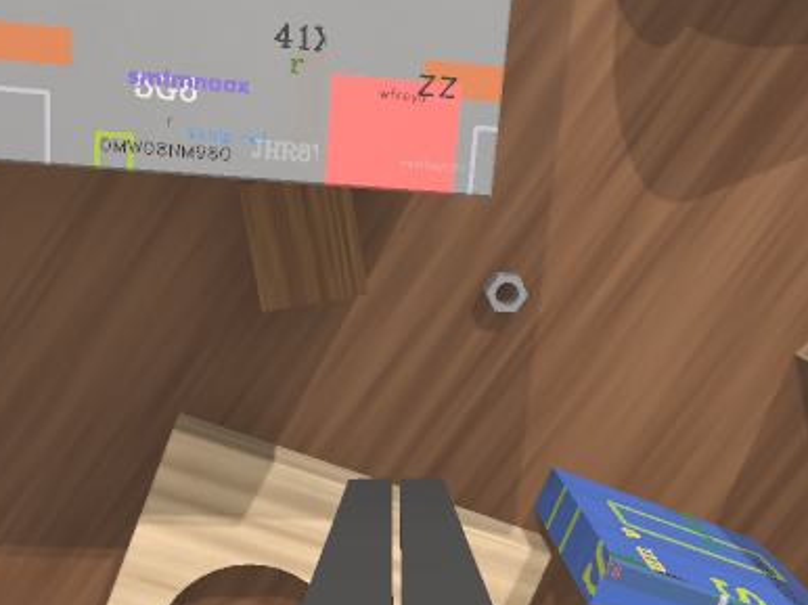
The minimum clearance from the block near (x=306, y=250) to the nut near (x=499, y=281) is 3.2 cm.
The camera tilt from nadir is 14 deg.
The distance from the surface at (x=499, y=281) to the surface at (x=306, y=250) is 5.2 cm.
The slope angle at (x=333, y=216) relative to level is 0 deg.
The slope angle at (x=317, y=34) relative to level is 0 deg.
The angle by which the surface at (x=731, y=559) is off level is 90 deg.
